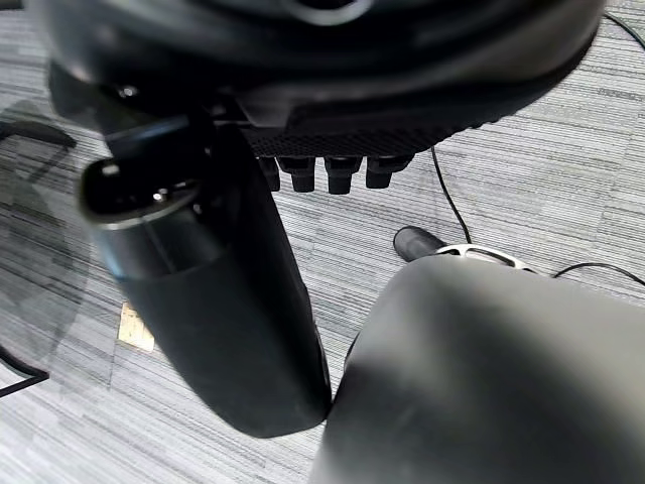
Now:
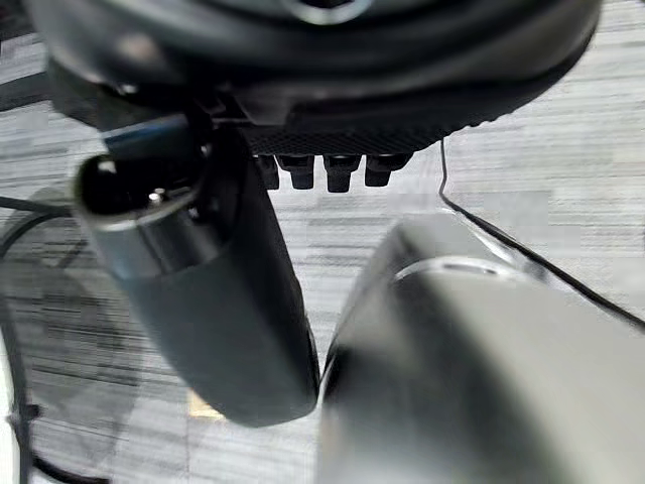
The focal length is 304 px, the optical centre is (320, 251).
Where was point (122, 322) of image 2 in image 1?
[76, 246]
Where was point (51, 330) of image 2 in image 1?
[16, 236]
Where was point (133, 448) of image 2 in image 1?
[70, 353]
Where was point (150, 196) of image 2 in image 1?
on the gripper
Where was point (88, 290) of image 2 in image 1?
[50, 209]
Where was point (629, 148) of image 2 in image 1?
[587, 201]
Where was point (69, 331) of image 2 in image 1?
[30, 241]
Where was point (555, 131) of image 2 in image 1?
[511, 162]
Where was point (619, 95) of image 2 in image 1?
[601, 136]
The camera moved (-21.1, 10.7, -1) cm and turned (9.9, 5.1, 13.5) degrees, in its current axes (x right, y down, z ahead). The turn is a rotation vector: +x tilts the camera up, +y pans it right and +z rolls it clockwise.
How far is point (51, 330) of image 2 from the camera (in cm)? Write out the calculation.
Same point in image 1: (16, 236)
Lens distortion: small
With the camera's turn undone = (16, 236) rotated by (-9.9, -5.1, -13.5) degrees = (-41, 374)
Disparity in x = -41 − 51 = -92 px
Pixels from centre = -41 − 320 = -361 px
Depth = (focal length × move right − pixels from centre × move ahead) / disparity = (304 × (-21.1) − (-361) × (-1)) / (-92) = (-6414.4 − 361) / (-92) = -6775.4 / (-92) = 73.6 cm
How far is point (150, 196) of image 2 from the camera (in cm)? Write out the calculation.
Same point in image 1: it moves with the camera, so can't triangulate
Estimated depth ≈ 4.7 cm
